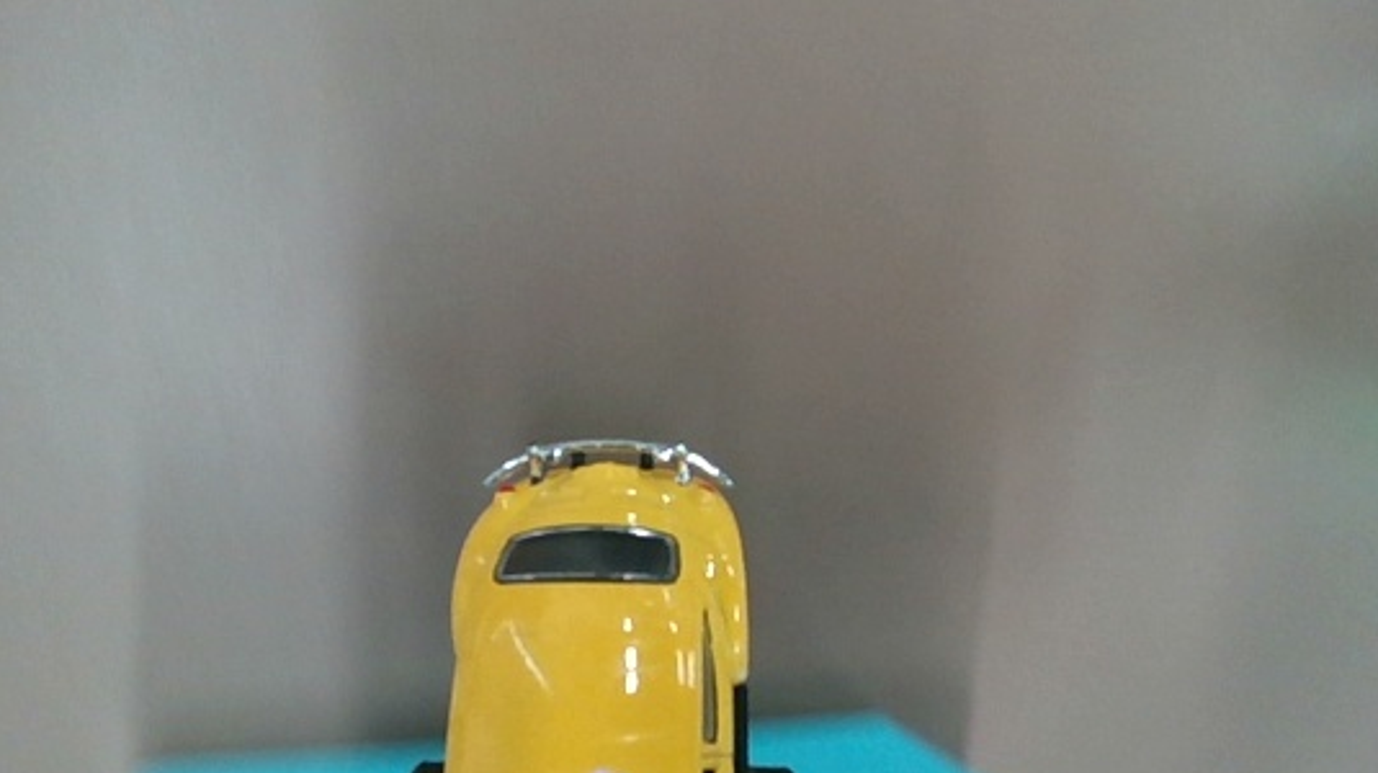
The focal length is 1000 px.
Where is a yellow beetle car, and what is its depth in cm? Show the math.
Location: (601, 591)
Opposite edges: (446, 744), (743, 744)
Apparent span = 743 - 446 = 297 px
True span ≈ 4.1 cm
Distance from the camera = focal length · true span / apparent span = 1000 · 4.1 / 297 = 13.8 cm
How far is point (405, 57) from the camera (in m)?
0.325
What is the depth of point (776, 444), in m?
0.389
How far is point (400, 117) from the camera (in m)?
0.328
